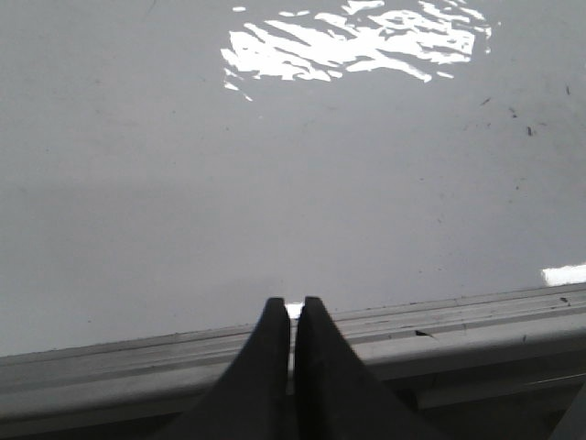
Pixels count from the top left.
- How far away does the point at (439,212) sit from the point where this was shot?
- Approximately 7.6in.
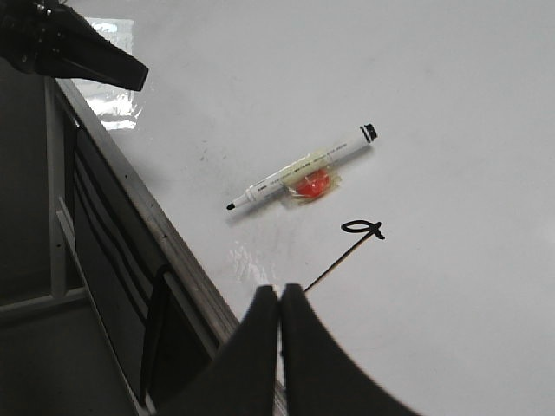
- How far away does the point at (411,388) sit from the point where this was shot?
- Approximately 10.1in.
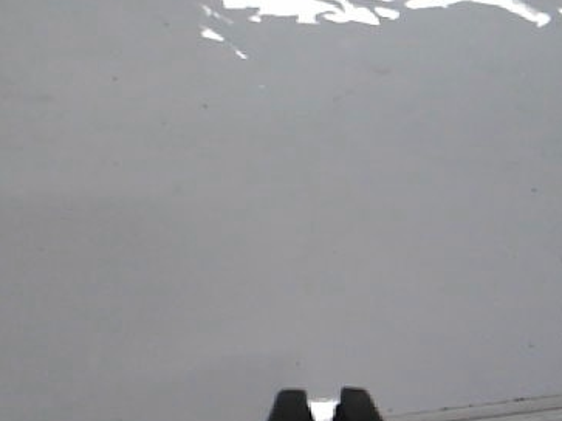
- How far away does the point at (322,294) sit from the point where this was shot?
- Approximately 7.2in.
